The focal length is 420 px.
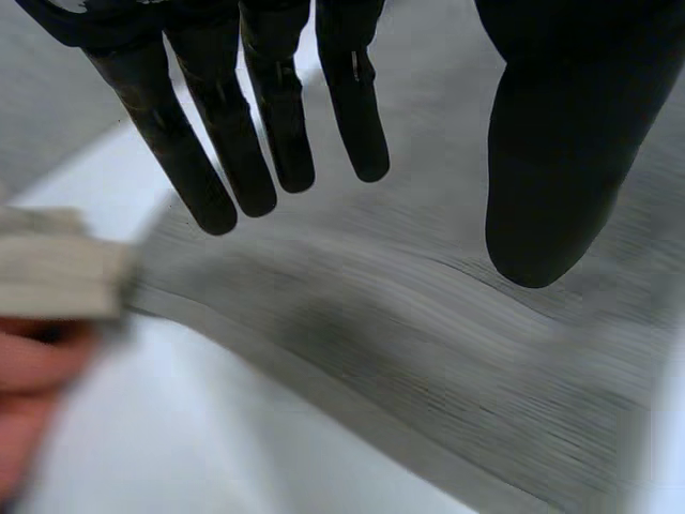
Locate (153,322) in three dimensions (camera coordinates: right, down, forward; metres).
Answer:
(-0.137, 0.045, 0.302)

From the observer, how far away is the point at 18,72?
0.542 meters

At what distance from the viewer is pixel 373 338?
0.839 ft

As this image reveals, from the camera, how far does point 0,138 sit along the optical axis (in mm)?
554

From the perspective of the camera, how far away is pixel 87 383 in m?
0.281

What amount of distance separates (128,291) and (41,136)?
16.49 inches

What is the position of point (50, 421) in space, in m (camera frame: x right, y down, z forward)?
(-0.190, 0.104, 0.270)

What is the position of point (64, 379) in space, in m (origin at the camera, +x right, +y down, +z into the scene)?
(-0.187, 0.080, 0.279)

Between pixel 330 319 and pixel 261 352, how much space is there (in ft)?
0.158

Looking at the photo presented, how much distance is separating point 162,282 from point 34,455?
13.2cm

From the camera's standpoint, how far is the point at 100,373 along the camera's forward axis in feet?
0.932

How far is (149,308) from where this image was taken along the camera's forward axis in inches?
12.06

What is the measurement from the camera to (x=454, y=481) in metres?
0.202

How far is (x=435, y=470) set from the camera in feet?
0.678

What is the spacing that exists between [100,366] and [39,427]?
48mm

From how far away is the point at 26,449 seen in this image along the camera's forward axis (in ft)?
0.838
